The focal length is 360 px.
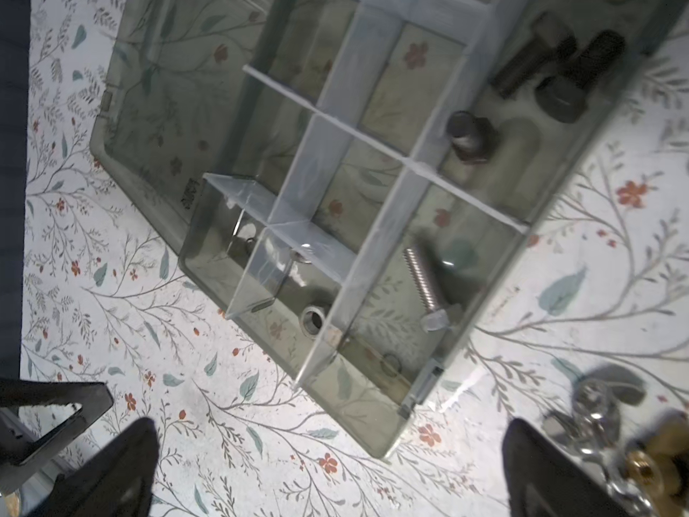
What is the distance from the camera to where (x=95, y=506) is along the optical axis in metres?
0.07

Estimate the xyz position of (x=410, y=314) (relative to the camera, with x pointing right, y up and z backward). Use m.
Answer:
(0.044, -0.035, -0.251)

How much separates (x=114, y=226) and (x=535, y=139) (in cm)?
40.4

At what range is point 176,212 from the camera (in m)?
0.31

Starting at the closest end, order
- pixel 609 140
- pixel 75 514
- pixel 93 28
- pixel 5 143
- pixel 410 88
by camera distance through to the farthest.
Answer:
1. pixel 75 514
2. pixel 609 140
3. pixel 410 88
4. pixel 93 28
5. pixel 5 143

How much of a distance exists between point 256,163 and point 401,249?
13.3cm

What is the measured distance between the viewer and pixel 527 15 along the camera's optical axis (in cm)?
20.0

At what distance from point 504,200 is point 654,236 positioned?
7.3 cm

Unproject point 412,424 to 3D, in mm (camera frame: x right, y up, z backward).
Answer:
(46, -107, -261)

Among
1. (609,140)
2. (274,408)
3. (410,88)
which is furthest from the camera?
(274,408)

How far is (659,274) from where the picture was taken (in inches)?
7.59

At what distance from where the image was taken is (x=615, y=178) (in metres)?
0.20

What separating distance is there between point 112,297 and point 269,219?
0.28 metres

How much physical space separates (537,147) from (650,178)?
0.179ft

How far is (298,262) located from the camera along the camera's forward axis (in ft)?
0.94

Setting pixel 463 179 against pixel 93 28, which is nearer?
pixel 463 179

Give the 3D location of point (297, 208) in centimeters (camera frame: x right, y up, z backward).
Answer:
(-3.3, 3.3, -24.5)

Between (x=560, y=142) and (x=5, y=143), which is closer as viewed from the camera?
(x=560, y=142)

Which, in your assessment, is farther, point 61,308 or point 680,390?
point 61,308

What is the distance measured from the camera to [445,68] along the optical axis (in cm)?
22.2

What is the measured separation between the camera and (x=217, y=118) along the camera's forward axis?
1.004ft

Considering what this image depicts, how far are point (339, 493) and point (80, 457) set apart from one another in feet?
1.22

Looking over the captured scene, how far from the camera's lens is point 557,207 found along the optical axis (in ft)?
0.68
